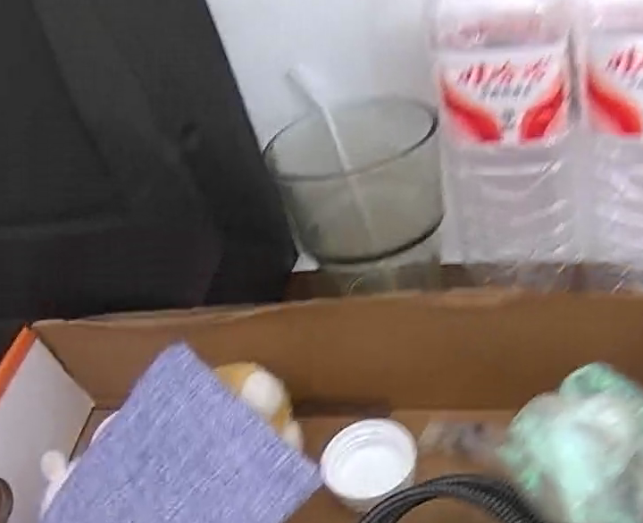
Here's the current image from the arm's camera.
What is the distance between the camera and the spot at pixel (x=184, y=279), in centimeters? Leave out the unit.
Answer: 30.9
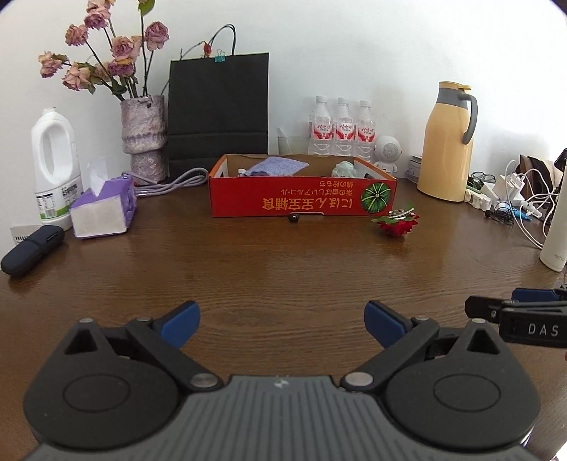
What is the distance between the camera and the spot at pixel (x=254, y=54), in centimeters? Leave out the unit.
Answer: 50.4
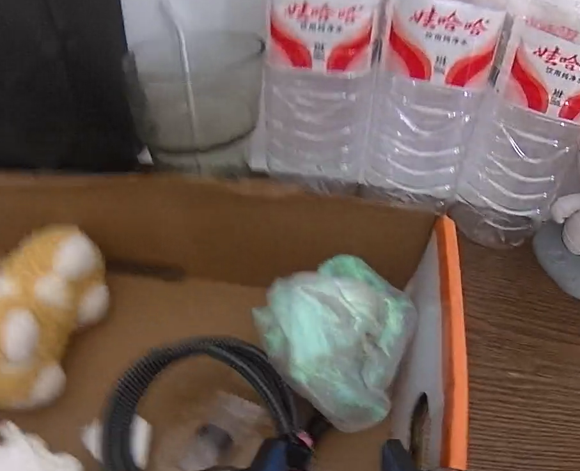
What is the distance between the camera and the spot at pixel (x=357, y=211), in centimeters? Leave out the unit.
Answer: 21.4
